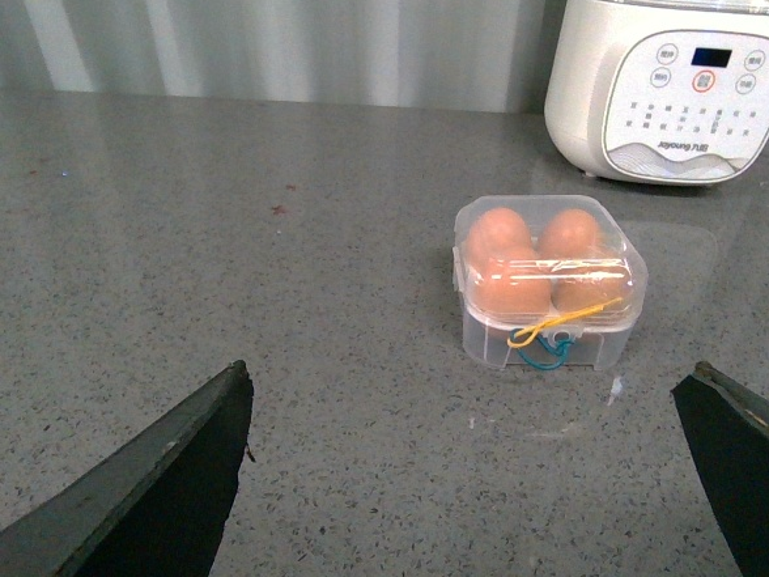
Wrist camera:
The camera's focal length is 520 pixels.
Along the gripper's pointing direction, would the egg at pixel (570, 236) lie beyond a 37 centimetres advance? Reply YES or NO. NO
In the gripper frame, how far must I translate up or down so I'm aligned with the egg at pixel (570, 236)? down: 7.0 centimetres
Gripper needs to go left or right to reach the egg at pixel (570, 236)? right
